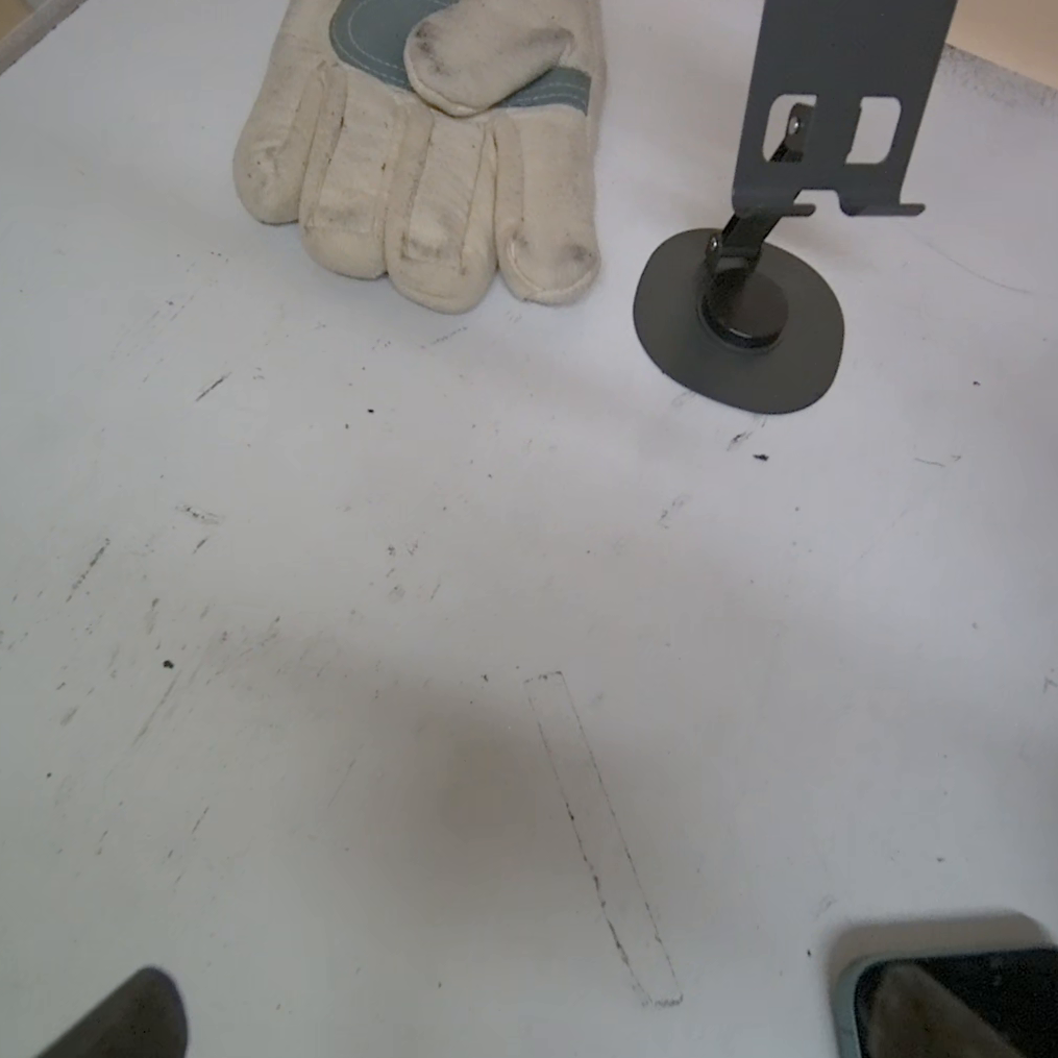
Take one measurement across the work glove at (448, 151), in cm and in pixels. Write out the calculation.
Physical span ≈ 13.3 cm
Edge pixels: (237, 151), (593, 151)
Span in pixels = 593 − 237 = 356 px
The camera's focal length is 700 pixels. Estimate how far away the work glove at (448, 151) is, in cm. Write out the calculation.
Distance = focal length × physical span / span in pixels = 700 × 13.3 / 356 = 26.2 cm
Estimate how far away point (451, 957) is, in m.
0.180
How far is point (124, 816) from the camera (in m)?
0.183
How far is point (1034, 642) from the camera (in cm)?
23.4
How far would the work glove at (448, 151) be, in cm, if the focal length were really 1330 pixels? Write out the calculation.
Distance = focal length × physical span / span in pixels = 1330 × 13.3 / 356 = 49.7 cm
